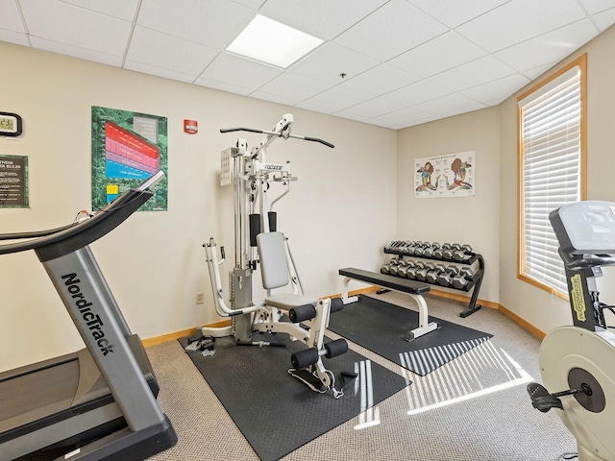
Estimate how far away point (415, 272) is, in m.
4.03
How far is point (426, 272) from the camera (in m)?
3.94
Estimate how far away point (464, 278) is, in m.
3.67
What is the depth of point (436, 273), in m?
3.83
